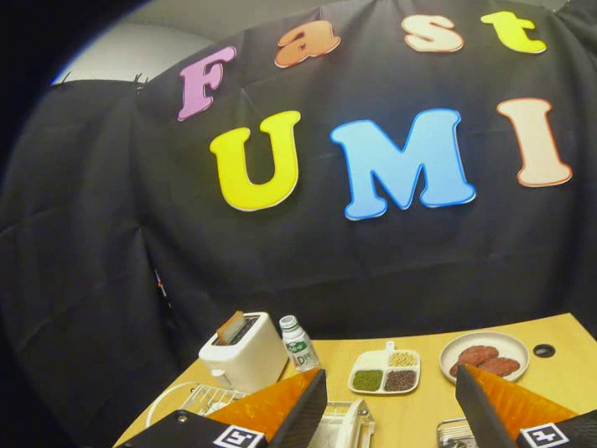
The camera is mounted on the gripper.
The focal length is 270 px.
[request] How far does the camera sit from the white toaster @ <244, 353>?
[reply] 51.8 cm
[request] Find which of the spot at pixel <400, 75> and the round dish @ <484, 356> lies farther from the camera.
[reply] The spot at pixel <400, 75>
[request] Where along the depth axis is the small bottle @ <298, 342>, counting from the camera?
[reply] 52.6 cm
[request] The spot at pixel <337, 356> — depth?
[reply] 63.3 cm
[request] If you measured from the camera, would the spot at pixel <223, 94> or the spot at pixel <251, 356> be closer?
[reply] The spot at pixel <251, 356>
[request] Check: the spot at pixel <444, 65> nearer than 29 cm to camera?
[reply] No
